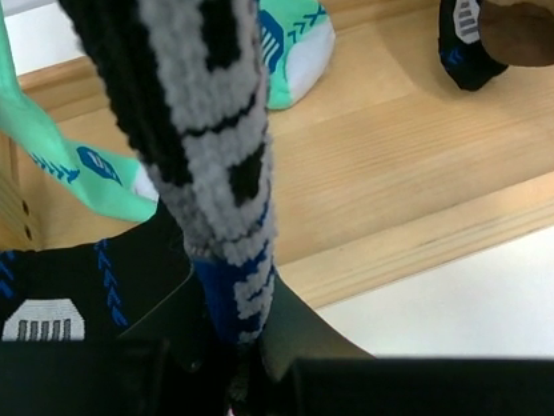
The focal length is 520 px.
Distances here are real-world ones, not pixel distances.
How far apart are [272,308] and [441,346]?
263 mm

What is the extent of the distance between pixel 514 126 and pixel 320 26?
164 millimetres

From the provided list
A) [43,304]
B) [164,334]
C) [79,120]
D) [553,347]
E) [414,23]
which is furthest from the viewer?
[414,23]

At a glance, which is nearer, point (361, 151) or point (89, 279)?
point (89, 279)

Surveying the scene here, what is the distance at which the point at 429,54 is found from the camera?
441 millimetres

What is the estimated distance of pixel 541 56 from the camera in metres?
0.346

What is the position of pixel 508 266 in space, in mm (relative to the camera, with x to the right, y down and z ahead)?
(149, 37, 352)

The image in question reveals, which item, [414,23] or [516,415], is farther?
[414,23]

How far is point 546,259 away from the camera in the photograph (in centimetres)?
35.3

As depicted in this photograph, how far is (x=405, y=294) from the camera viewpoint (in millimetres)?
345

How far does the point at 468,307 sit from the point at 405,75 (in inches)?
7.63

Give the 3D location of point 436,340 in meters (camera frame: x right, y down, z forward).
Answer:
(0.096, 0.081, 0.330)

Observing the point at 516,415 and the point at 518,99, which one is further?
the point at 518,99

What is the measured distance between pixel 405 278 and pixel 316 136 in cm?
12.7

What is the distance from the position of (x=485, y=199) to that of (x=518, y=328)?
0.274 ft

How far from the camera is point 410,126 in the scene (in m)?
0.405

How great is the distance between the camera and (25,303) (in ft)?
0.857

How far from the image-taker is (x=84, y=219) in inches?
14.71

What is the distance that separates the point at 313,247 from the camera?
35.8cm

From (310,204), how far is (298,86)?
0.334 feet

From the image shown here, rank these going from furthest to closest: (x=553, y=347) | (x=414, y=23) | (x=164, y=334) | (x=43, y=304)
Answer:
1. (x=414, y=23)
2. (x=553, y=347)
3. (x=43, y=304)
4. (x=164, y=334)

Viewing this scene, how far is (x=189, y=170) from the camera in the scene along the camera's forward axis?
0.058m

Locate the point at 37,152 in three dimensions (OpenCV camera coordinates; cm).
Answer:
(-13.1, -3.0, 27.3)
